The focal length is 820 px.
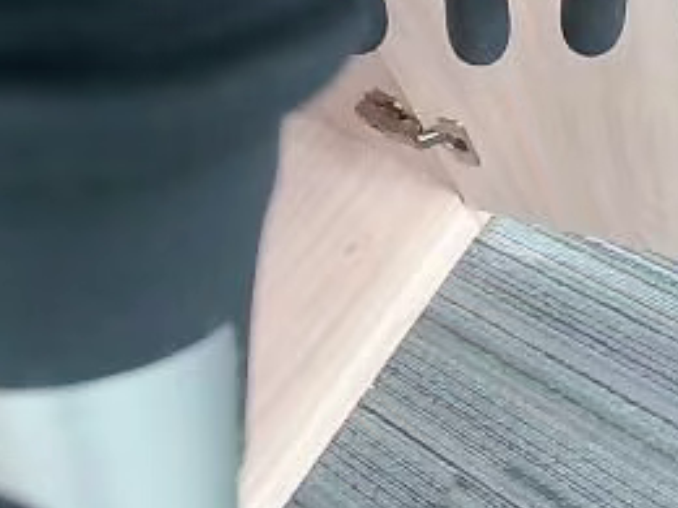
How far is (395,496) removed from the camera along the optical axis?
0.603m

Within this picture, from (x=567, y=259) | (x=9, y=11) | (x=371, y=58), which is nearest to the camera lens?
(x=9, y=11)

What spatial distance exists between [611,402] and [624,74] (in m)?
0.286

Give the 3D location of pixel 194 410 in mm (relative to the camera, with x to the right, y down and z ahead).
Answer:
(-12, 13, 69)

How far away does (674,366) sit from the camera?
603mm

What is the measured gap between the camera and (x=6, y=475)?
0.066 meters

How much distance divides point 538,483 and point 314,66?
22.49 inches

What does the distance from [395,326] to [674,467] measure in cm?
23.5

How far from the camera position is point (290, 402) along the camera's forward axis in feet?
2.057

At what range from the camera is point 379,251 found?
672 mm

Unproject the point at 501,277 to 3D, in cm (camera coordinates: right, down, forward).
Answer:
(13.5, 1.9, 66.7)

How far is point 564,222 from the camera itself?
0.640 metres

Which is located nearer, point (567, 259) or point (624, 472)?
point (624, 472)

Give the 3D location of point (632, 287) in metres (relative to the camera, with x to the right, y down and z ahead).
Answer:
(0.237, 0.027, 0.642)

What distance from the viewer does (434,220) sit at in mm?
680

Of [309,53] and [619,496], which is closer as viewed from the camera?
[309,53]

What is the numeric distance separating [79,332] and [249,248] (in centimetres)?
1.4

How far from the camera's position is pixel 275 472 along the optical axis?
2.013 feet

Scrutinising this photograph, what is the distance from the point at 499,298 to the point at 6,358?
0.617m

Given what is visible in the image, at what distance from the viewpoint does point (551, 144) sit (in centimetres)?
52.8

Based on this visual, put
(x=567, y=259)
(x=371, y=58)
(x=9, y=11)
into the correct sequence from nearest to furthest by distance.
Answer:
1. (x=9, y=11)
2. (x=371, y=58)
3. (x=567, y=259)

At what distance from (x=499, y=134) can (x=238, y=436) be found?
505 mm
